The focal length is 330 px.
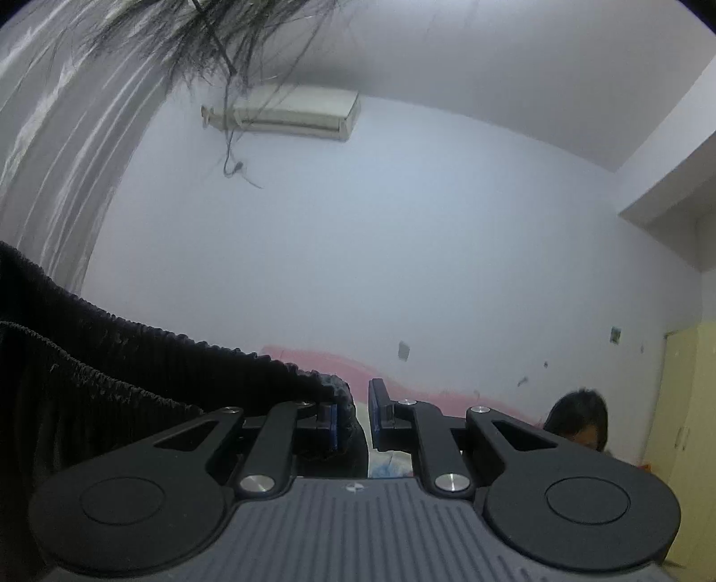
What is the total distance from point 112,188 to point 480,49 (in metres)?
1.875

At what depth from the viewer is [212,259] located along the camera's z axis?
1660 millimetres

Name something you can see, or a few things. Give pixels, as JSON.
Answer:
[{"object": "black garment", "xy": [133, 372]}, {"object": "yellow cabinet", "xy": [685, 425]}]

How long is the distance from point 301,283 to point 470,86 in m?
1.386

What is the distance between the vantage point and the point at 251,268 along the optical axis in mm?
1630

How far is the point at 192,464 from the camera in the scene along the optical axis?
61 mm

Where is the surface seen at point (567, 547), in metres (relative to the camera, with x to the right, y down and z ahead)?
(0.034, 0.039, 0.036)

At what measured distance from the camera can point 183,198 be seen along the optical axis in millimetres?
1591

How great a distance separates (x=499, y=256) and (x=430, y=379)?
2.248 feet

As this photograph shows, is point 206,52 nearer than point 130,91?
No

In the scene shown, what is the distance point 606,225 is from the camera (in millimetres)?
1494

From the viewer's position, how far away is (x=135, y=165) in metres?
1.315

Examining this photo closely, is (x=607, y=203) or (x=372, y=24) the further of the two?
(x=607, y=203)

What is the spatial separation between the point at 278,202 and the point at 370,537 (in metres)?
1.809

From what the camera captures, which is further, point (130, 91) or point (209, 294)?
point (209, 294)

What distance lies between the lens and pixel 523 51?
3.507ft

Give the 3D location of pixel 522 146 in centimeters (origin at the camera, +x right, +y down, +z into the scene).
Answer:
(98.1, -94.8, 163.8)

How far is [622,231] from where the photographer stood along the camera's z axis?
1.477m
